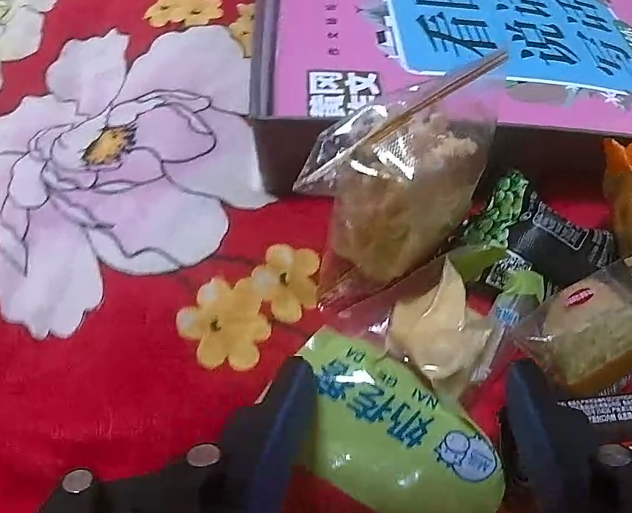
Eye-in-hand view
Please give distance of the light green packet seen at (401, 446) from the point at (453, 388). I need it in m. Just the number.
0.023

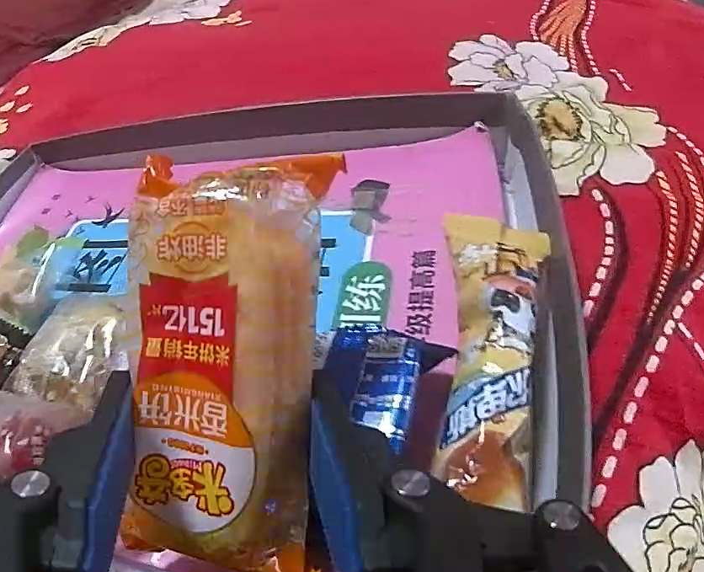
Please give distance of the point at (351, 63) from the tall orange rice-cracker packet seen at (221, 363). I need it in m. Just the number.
0.317

